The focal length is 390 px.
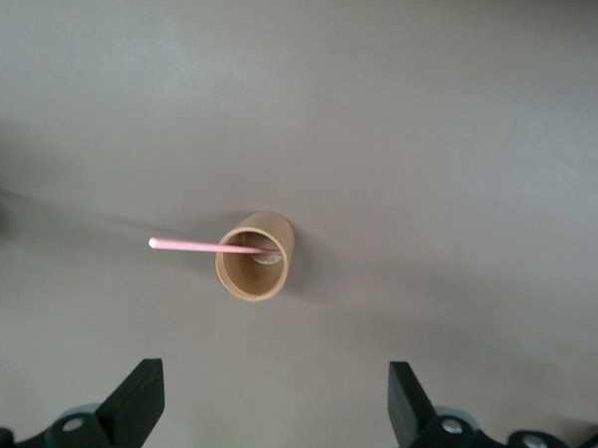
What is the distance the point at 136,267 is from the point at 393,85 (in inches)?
17.07

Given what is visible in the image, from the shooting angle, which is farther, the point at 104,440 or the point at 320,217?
the point at 320,217

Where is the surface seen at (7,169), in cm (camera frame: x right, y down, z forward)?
(-40.9, -7.6, 54.0)

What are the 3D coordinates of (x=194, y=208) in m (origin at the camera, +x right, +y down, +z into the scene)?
(-0.144, -0.021, 0.534)

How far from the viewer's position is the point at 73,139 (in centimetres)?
52.6

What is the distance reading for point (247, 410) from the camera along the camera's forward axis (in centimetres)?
59.4

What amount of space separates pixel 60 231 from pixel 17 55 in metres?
0.238

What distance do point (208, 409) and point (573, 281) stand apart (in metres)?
0.571

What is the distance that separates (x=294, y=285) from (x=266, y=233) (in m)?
0.161

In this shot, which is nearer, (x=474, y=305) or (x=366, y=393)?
(x=474, y=305)

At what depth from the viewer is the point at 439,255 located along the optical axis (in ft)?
1.724

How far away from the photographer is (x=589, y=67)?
46.8 centimetres

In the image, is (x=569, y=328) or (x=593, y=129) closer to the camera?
(x=593, y=129)

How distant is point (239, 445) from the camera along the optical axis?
60.8 centimetres

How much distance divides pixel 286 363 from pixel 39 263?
15.51 inches

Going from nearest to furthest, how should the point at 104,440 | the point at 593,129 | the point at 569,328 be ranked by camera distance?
1. the point at 104,440
2. the point at 593,129
3. the point at 569,328

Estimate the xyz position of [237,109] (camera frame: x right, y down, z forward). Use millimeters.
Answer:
(-80, -150, 505)

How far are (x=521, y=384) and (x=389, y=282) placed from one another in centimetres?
25.6

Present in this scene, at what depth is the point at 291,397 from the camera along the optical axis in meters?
0.585

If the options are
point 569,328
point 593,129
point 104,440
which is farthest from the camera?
point 569,328

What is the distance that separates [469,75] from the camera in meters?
0.479

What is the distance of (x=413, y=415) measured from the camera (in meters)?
0.113

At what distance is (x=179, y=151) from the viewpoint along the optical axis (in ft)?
1.707
